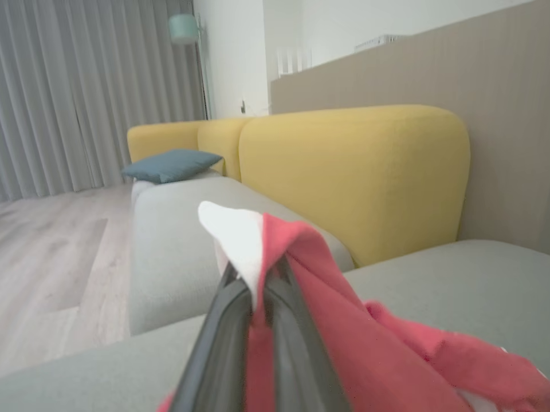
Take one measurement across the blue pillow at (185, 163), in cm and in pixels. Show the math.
Real size: about 63.3 cm
Edge pixels: (123, 174), (222, 157)
Apparent size = sqrt((222 - 123)^2 + (174 - 157)^2) = 100 px
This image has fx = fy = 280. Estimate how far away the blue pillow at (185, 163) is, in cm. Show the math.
Distance from the camera = focal length * real size / apparent size = 280 * 63.3 / 100 = 177.2 cm
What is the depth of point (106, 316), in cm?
106.2
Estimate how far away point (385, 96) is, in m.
0.984
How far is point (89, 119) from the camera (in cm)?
316.6
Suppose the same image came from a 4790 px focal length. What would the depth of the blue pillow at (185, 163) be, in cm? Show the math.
Distance from the camera = focal length * real size / apparent size = 4790 * 63.3 / 100 = 3032.1 cm
